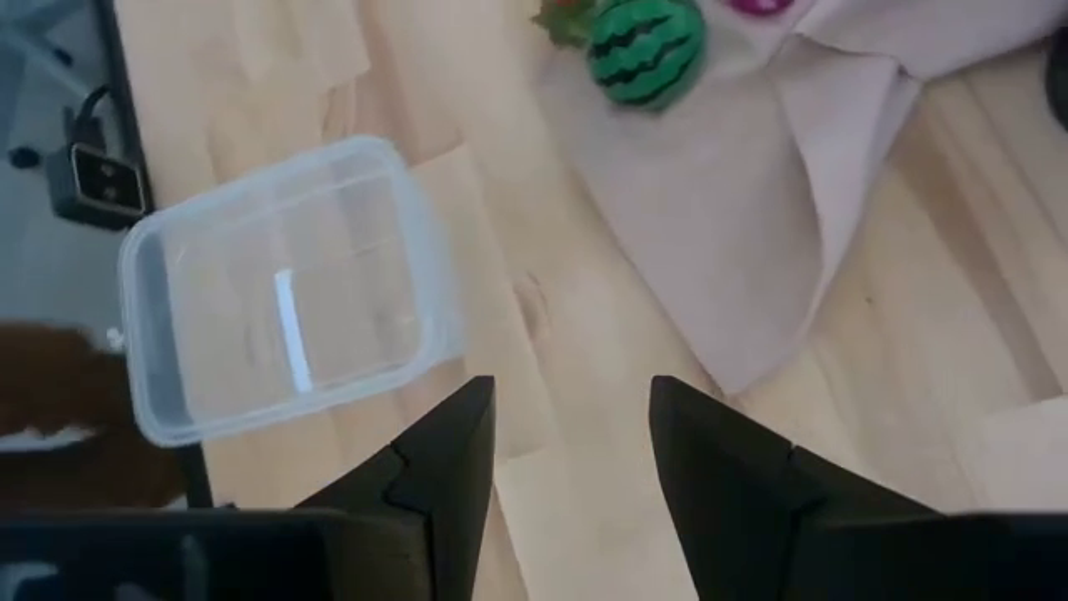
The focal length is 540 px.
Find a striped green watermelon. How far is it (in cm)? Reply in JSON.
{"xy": [646, 35], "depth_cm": 25.7}
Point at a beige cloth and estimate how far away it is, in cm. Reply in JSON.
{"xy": [728, 181], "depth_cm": 29.3}
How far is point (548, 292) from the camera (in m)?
0.315
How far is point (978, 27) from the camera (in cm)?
25.7
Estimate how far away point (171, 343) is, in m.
0.313
